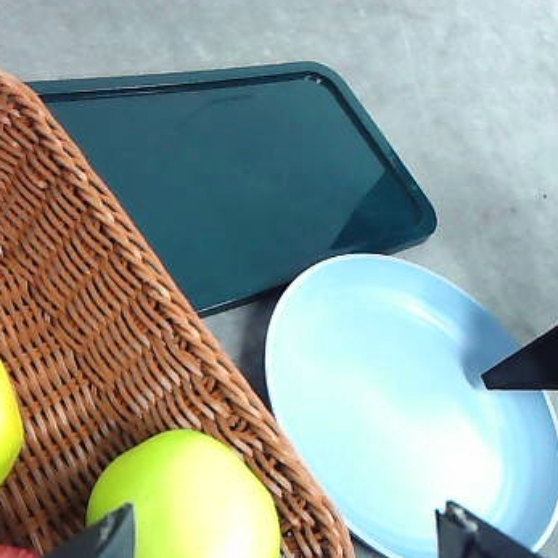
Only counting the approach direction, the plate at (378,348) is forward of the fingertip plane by 31.4 centimeters.
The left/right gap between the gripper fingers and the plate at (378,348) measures 5.6 centimeters to the right.
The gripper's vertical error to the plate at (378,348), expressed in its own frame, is 6.7 centimeters down.
